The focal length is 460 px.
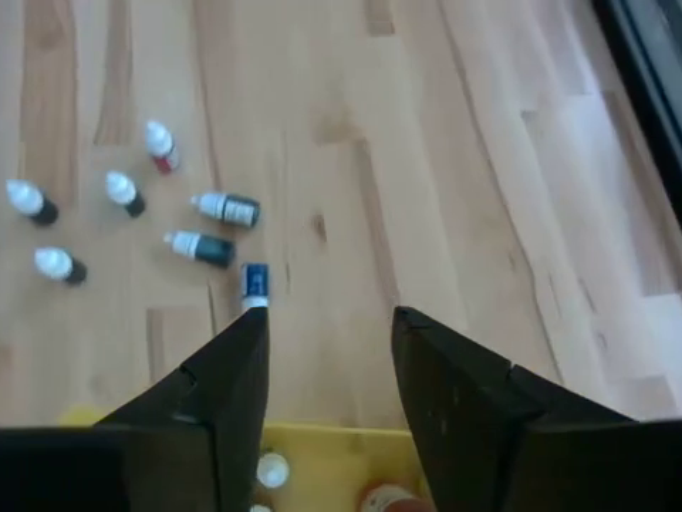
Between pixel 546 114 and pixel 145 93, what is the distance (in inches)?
12.75

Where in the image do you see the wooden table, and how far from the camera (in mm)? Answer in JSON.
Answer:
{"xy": [441, 128], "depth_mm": 376}

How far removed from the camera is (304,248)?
332mm

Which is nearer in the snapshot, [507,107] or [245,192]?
[245,192]

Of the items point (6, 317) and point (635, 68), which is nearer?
point (6, 317)

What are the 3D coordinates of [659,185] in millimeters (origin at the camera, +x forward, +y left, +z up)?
(389, -251, 56)

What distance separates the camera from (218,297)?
0.313 m

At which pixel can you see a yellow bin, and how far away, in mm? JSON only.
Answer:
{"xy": [330, 458], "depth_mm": 295}

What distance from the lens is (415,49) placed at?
39.6 cm

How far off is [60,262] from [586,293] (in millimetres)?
361

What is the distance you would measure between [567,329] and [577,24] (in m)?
0.274

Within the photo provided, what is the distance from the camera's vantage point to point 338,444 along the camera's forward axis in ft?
0.979

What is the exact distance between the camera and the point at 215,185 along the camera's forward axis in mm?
336

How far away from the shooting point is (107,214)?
1.043 ft

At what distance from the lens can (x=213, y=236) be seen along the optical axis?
310 millimetres

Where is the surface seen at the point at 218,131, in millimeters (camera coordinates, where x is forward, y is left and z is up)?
(349, 95, 96)

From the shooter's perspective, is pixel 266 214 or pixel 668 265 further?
pixel 668 265

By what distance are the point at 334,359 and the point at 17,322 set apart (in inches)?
8.42

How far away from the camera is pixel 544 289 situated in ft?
1.147
